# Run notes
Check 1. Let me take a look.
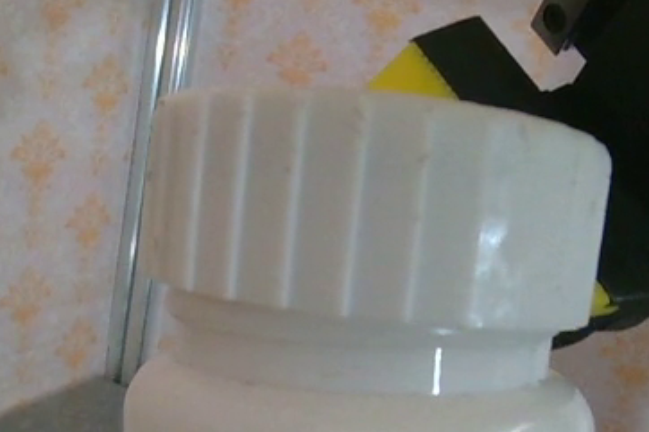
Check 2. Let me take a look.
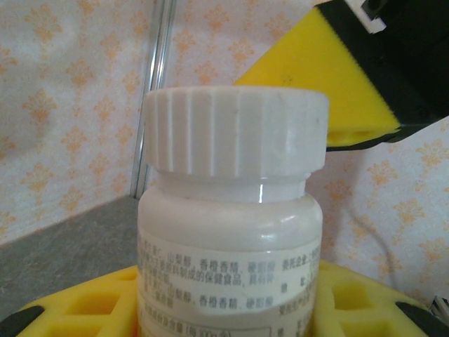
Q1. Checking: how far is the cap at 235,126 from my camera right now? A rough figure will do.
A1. 5 centimeters

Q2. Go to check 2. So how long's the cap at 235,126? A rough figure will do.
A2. 4 centimeters

